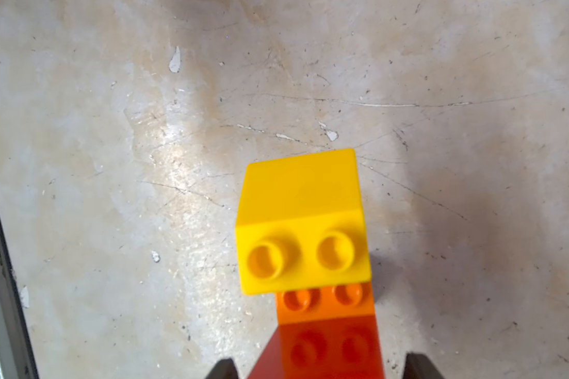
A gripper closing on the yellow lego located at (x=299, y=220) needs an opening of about 1.2 in.
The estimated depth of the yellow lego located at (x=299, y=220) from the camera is 3.2 in.
